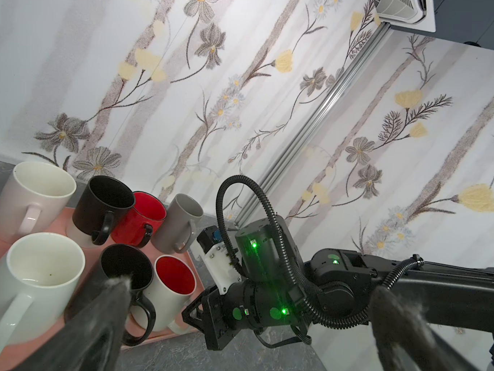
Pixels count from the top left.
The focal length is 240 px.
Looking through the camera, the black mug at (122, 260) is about 38.4 cm away.
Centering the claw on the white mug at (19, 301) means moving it 24.0 cm left and 15.3 cm down.
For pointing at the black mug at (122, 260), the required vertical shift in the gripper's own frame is down.
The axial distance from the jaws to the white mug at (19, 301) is 10.7 cm.
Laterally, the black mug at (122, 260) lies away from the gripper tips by 19.6 cm left.
